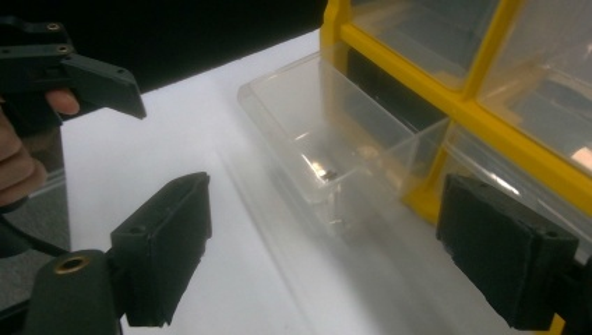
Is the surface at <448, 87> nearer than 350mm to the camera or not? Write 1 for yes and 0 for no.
1
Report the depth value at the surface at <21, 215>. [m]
about 1.09m
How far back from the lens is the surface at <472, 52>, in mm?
about 171mm
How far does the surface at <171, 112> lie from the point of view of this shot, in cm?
about 38cm
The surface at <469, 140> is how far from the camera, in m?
about 0.18m
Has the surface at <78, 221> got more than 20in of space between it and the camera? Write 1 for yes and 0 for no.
0
